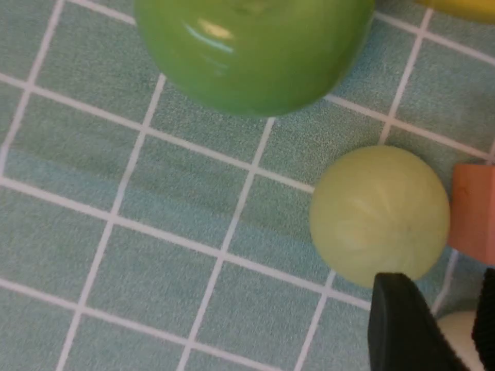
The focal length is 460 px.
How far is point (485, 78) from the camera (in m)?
0.20
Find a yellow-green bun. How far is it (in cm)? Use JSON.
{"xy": [379, 209], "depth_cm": 16.8}
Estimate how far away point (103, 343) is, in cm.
19.7
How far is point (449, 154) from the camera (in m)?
0.20
